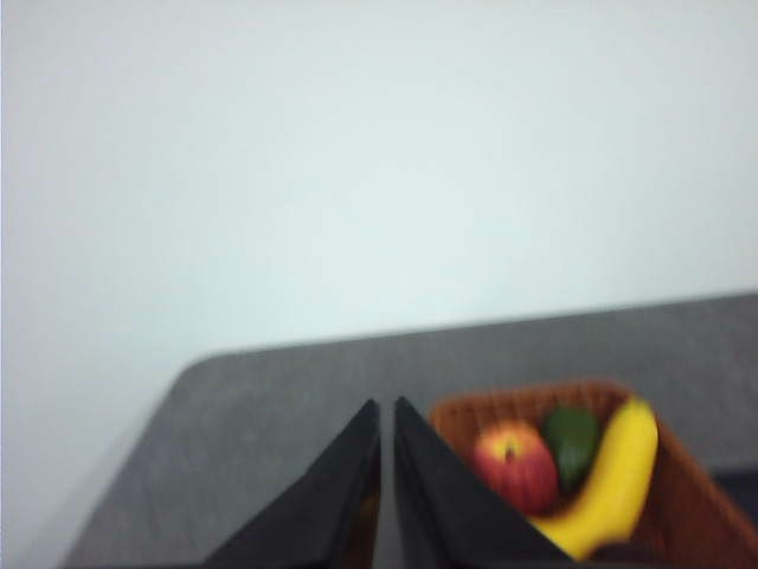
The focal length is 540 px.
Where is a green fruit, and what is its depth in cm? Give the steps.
Location: (570, 427)
Edge pixels: (561, 405), (586, 472)
Span in the image = sqrt((586 - 561)^2 + (472 - 405)^2) = 72 px
Physical span: about 6.1 cm
Depth = focal length * physical span / span in the image = 540 * 6.1 / 72 = 45.8 cm
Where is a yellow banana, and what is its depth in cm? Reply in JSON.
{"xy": [606, 509], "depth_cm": 38.6}
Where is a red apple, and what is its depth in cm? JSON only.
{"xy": [512, 456], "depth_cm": 41.6}
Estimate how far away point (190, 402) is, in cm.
68.3
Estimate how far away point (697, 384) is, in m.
0.603
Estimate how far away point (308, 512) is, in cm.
7.8
